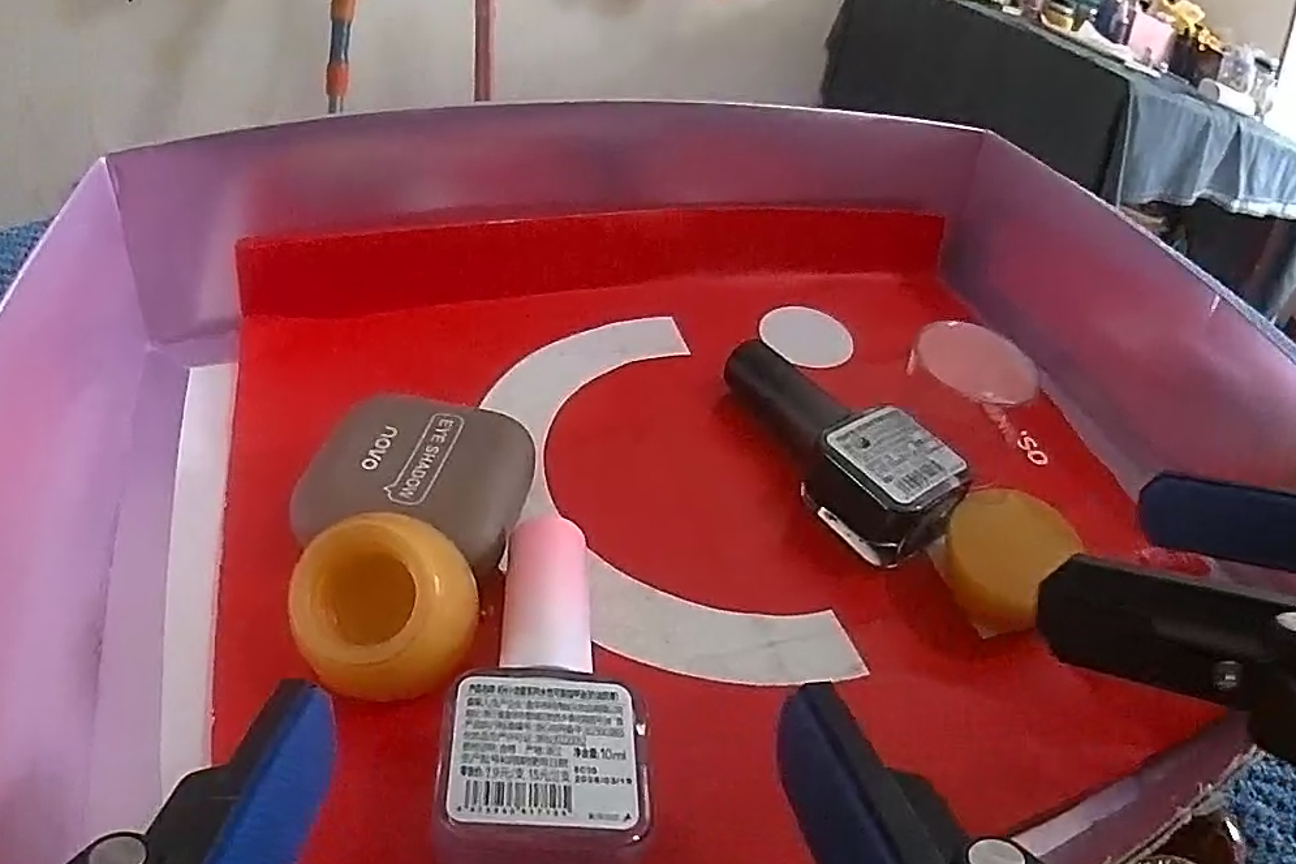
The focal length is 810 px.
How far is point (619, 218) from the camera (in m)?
0.248
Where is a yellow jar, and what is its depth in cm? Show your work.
Location: (380, 605)
Edges: (288, 606), (477, 606)
Span in pixels = 477 - 288 = 189 px
True span ≈ 3.5 cm
Depth = focal length · true span / span in pixels = 810 · 3.5 / 189 = 15.0 cm
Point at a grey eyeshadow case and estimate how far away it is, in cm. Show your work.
Location: (425, 459)
Edges: (311, 462), (523, 498)
Span in pixels = √((523 - 311)² + (498 - 462)²) = 215 px
True span ≈ 4.8 cm
Depth = focal length · true span / span in pixels = 810 · 4.8 / 215 = 18.1 cm
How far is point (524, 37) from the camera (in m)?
1.195
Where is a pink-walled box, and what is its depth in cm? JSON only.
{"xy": [20, 700], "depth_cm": 11.3}
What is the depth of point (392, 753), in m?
0.143
